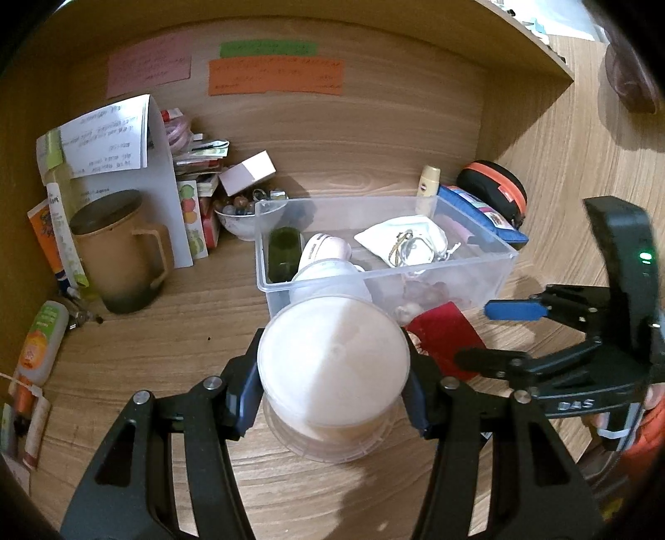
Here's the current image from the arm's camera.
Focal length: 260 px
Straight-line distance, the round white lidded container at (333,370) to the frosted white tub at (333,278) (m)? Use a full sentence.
Measured in 3D, the distance from the round white lidded container at (333,370) to the frosted white tub at (333,278) is 0.099 meters.
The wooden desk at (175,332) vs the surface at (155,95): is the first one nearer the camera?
Yes
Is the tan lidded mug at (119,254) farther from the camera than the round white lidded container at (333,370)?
Yes
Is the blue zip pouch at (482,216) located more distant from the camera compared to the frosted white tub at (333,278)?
Yes
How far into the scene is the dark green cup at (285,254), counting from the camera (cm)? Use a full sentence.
The distance between the lens and the dark green cup at (285,254) is 25.1 centimeters.
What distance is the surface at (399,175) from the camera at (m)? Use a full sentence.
The depth of the surface at (399,175) is 0.454 meters.
